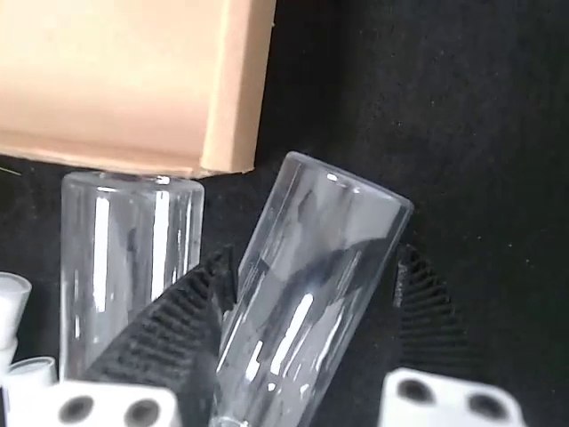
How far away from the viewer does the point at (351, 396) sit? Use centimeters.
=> The point at (351, 396) sits about 15.6 centimeters away.
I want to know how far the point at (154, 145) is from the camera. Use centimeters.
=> It's roughly 15.6 centimeters from the lens.
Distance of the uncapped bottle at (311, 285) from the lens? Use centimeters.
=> About 14.7 centimeters from the camera.
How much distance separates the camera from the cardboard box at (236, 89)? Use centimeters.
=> It's 9.3 centimeters away.
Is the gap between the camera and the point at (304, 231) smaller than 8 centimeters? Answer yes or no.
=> no
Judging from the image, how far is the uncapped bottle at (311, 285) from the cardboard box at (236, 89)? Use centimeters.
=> About 8.1 centimeters apart.
